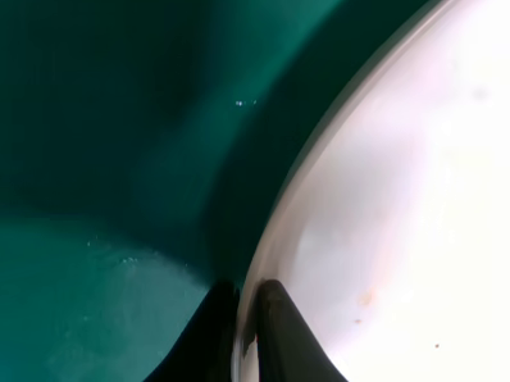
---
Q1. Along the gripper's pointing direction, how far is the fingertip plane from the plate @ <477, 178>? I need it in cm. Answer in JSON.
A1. {"estimate_cm": 1.4}

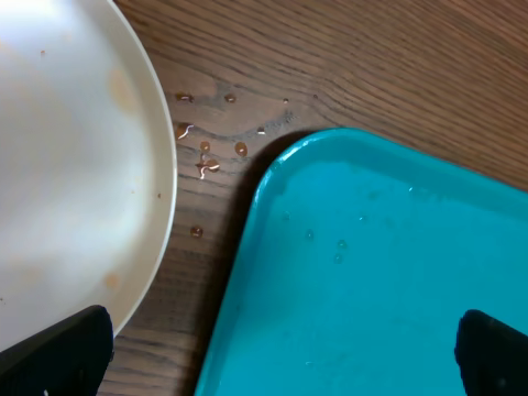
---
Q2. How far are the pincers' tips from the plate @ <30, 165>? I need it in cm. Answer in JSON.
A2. {"estimate_cm": 12.1}

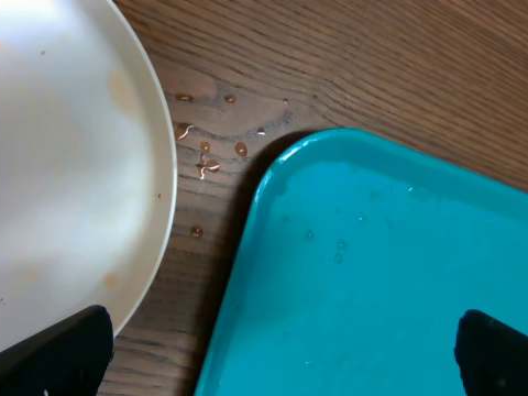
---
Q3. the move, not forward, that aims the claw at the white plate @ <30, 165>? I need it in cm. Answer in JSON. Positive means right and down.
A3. {"right_cm": -10.1, "down_cm": -2.2}

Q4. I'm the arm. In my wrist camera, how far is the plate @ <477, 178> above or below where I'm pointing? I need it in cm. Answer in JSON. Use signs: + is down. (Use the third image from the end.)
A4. {"down_cm": -2.4}

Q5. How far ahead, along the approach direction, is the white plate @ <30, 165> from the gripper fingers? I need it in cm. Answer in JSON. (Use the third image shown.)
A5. {"estimate_cm": 6.2}

